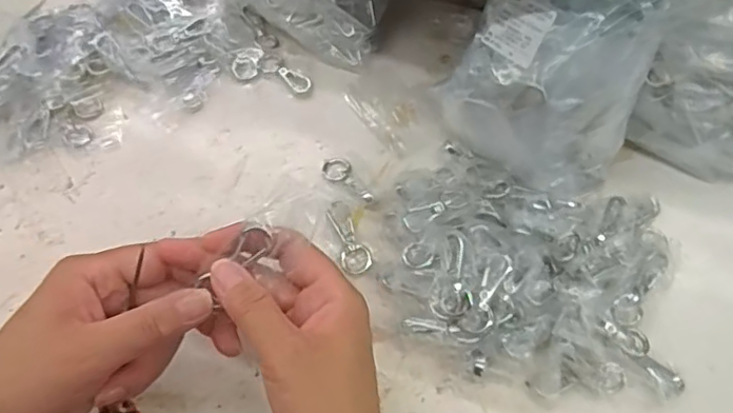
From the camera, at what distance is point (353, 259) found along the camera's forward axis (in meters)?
0.452

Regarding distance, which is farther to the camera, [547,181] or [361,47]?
[361,47]

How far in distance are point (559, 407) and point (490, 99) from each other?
217mm

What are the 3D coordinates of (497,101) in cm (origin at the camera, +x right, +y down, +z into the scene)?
(9.3, -7.4, 43.0)

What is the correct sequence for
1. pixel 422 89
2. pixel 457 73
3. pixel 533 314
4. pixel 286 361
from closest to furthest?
pixel 286 361, pixel 533 314, pixel 457 73, pixel 422 89

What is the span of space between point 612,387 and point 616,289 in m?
0.067

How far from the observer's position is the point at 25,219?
463 millimetres

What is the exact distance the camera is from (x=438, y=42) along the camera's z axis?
0.562 m

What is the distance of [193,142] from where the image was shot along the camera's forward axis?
1.640ft

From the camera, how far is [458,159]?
481mm

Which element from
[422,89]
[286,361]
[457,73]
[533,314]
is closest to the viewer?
[286,361]

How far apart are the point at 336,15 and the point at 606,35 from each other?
0.731ft

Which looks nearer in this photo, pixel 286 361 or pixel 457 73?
pixel 286 361

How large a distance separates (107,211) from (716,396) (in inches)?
18.16

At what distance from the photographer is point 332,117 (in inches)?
20.37

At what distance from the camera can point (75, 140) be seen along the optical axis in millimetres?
497

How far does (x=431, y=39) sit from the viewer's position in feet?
1.859

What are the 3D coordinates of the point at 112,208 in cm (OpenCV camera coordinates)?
(-19.9, 0.1, 47.4)

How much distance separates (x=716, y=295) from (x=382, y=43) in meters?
0.342

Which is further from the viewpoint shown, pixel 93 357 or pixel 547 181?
pixel 547 181

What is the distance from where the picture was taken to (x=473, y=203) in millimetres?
445

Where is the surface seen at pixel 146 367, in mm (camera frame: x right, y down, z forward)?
(-125, 92, 346)

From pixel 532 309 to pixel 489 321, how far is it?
30 millimetres
